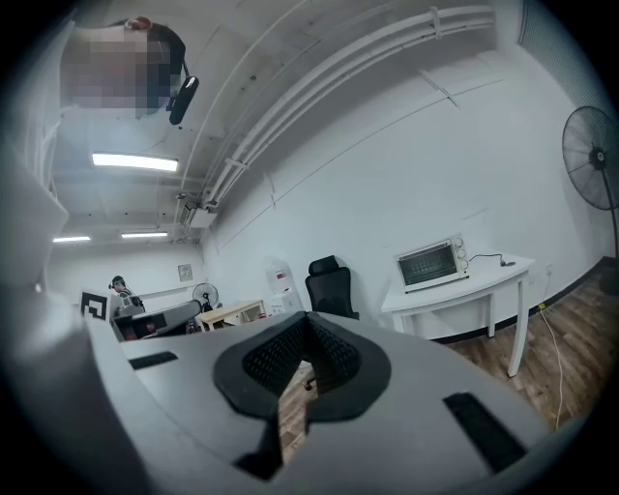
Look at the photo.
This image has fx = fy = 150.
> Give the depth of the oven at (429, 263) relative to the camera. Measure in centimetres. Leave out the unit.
67.3
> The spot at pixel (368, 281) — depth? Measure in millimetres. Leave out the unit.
1319
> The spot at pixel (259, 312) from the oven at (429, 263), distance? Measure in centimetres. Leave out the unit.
250.1
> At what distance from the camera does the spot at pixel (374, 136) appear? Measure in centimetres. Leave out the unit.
116.6
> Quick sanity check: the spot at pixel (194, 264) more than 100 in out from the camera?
Yes.
